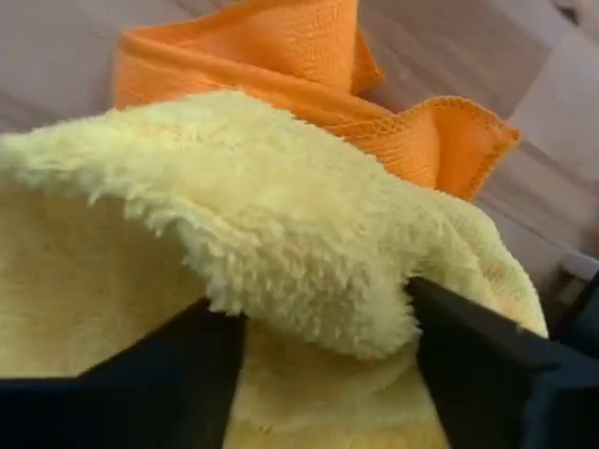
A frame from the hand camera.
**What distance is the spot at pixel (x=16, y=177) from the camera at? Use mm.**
87 millimeters

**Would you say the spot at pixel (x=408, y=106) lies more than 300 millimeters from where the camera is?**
No

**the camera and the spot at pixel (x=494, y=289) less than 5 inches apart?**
Yes

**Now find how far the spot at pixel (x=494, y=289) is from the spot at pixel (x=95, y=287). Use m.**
0.101 meters

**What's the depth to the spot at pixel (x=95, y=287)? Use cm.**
10.3 centimeters

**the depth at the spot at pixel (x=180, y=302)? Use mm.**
98 millimeters

